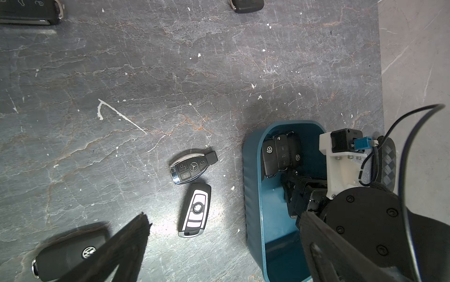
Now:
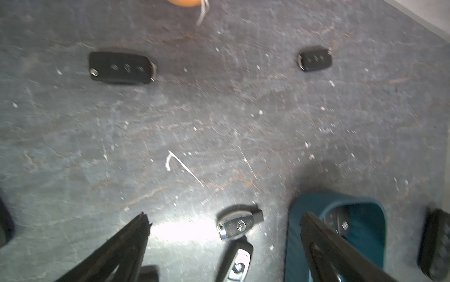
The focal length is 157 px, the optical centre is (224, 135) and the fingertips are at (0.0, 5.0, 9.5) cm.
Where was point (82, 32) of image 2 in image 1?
out of view
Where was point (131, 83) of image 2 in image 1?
[34, 24]
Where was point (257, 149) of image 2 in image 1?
[202, 93]
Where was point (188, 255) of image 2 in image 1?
[141, 206]
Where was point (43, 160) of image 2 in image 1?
out of view
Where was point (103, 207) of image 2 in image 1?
[24, 167]
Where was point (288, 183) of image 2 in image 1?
[240, 124]
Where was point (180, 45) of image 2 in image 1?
out of view
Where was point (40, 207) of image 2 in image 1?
out of view
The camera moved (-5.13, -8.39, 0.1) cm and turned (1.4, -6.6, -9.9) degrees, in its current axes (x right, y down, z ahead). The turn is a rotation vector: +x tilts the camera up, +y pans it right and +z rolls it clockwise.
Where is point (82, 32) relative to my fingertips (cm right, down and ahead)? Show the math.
Match in image 1: out of view, so can't triangulate
Depth: about 18.7 cm
Right of the camera: about -17.0 cm
Down from the camera: about -11.5 cm
Offset = (right, down, depth) - fingertips = (-17.0, -11.5, 18.7) - (0.0, 5.0, 9.5) = (-17.0, -16.5, 9.2) cm
Between the fingers? no
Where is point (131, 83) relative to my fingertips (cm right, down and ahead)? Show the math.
Match in image 1: (34, 24)
Lens distortion: small
Without the rotation = (34, 24) rotated by (-1.4, 6.6, 9.9) degrees = (94, 16)
Parallax in y = 16 - 83 = -67 px
Pixels from centre = 16 - 135 = -119 px
Depth = (focal length * move down - pixels from centre * move ahead) / parallax = (157 * (-8.39) - (-119) * 0.1) / (-67) = (-1317.23 - (-11.9)) / (-67) = -1305.33 / (-67) = 19.5 cm
Right of the camera: about -11.4 cm
Down from the camera: about -6.1 cm
Offset = (right, down, depth) - fingertips = (-11.4, -6.1, 19.5) - (0.0, 5.0, 9.5) = (-11.4, -11.1, 10.0) cm
Between the fingers? no
